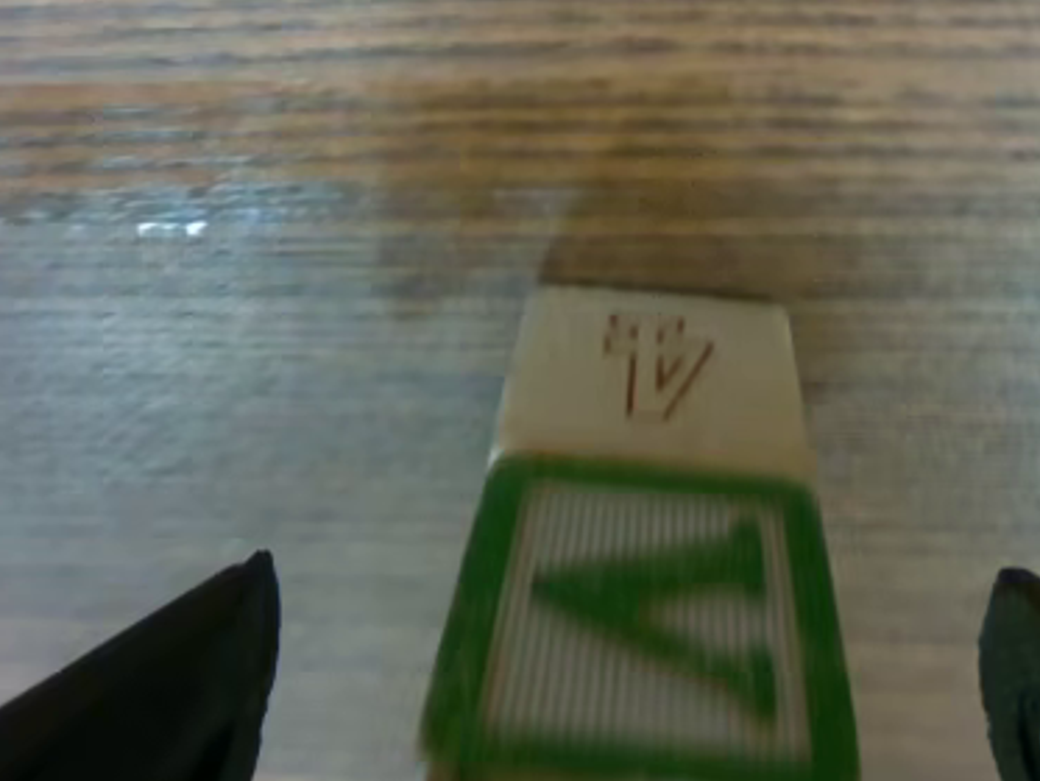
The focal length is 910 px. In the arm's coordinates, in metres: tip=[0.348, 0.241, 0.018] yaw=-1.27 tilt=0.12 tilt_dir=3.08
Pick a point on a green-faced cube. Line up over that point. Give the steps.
Green-faced cube: at (642, 645)
Where the gripper would land: (639, 426)
Error right in the image ≈ 0.002 m
Error up in the image ≈ 0.022 m, ignoring height (the point only appears below the landing spot because of the viewpoint)
Image right, in the arm's axes = (cos(yaw), sin(yaw)) = (cos(-1.27), sin(-1.27)) = (0.296, -0.955)
Image up, in the arm's axes = (-sin(yaw), cos(yaw)) = (0.955, 0.296)
Move = error right × image right + error up × image up = 0.002 × (0.296, -0.955) + 0.022 × (0.955, 0.296) = (0.022, 0.005) m
Goal = tip + move = (0.348, 0.241) + (0.022, 0.005) = (0.370, 0.246) m
Distance to move = √(0.022² + 0.005²) = 0.023 m
Lined up to begin with (within 0.02 m)? 0.023 ≥ 0.02, so no
